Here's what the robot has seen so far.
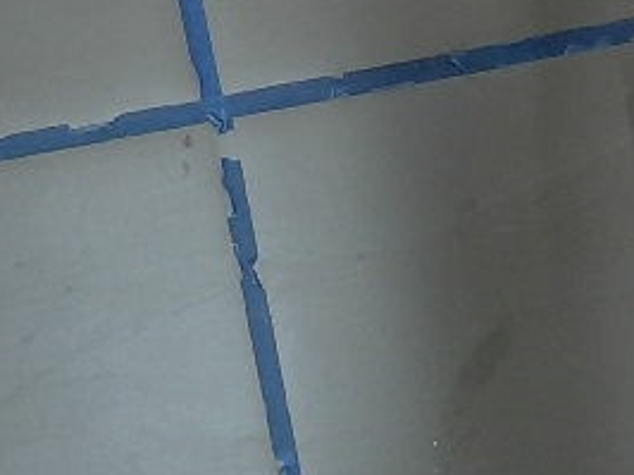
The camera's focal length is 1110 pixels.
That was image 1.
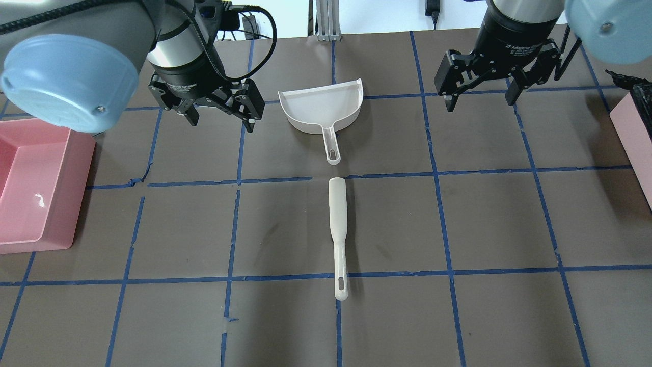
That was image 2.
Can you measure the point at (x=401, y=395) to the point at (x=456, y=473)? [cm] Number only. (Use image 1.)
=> 4.3
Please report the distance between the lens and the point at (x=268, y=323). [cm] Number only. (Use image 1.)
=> 48.1
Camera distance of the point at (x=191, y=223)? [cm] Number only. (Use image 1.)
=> 47.5
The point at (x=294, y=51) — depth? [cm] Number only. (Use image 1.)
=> 45.9
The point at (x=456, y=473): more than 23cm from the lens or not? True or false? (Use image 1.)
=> true
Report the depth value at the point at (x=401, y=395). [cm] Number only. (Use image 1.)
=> 48.4
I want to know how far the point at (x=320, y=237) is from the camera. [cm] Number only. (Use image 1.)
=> 47.3
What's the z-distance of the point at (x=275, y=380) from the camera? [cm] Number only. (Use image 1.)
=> 48.6
